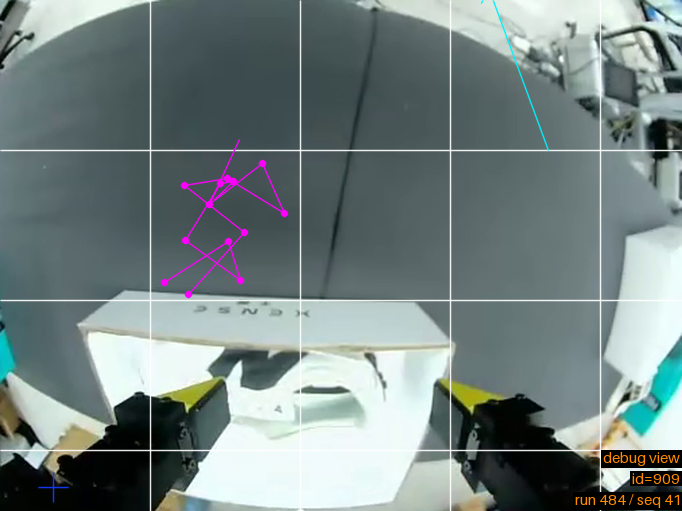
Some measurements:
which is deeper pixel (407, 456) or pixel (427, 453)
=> pixel (427, 453)
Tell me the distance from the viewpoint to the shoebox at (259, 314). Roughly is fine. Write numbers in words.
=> ten inches
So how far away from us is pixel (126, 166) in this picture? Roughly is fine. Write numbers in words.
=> ten inches
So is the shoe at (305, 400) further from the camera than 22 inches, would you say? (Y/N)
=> N
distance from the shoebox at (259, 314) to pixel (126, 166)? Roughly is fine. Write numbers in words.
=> ten inches
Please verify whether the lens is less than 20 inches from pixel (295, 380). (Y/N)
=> Y
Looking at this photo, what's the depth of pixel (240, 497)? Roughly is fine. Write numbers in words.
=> eleven inches
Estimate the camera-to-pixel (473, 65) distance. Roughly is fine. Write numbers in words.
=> eleven inches
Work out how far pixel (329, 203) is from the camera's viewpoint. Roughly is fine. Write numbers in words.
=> twelve inches
